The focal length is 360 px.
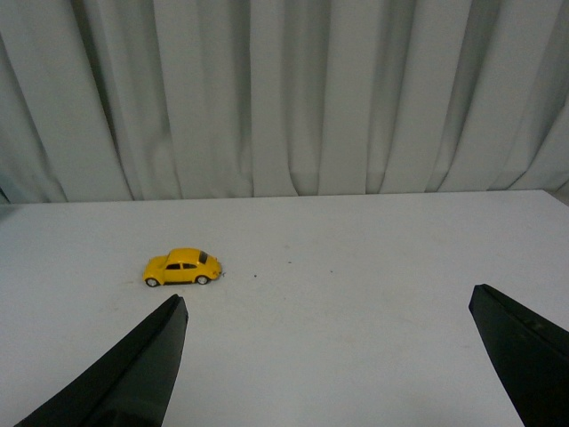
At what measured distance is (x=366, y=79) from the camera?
55.0cm

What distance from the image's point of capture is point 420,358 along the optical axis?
0.39 m

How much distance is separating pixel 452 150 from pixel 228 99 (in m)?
0.41

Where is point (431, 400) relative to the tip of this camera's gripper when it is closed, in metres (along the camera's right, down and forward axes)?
(0.136, 0.157, 0.244)

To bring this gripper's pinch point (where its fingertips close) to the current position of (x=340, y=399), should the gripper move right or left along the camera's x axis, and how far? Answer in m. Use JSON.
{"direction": "right", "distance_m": 0.047}

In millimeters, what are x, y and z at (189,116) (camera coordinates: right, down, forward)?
(-155, -165, 578)

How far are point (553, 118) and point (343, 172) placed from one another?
37.6 centimetres

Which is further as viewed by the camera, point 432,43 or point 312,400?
point 432,43

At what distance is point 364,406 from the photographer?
34.3cm

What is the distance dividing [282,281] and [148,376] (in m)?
0.42

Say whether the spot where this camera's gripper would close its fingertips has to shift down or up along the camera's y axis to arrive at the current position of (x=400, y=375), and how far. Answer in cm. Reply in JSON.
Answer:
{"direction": "down", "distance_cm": 14.4}

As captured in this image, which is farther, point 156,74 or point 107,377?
point 156,74

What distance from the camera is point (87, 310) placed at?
0.46 m

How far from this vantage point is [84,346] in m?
0.41

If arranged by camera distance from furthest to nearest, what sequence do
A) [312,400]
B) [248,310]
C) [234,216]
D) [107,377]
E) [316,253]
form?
[234,216] → [316,253] → [248,310] → [312,400] → [107,377]

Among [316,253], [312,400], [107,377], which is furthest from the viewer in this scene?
[316,253]

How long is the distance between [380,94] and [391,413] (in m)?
0.47

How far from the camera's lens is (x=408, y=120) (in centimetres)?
59.5

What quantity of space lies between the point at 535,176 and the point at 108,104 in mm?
798

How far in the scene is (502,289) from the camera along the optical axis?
470 mm

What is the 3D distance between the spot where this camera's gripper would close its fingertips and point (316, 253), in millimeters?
460

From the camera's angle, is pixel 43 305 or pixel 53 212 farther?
pixel 53 212

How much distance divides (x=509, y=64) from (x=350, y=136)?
26.5 centimetres

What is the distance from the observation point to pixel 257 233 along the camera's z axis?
61.2 centimetres

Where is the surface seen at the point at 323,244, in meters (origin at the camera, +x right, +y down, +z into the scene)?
(0.063, 0.043, 0.581)

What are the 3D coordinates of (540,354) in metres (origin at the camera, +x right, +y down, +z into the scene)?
(0.053, 0.028, 0.073)

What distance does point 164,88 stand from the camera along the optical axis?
1.886ft
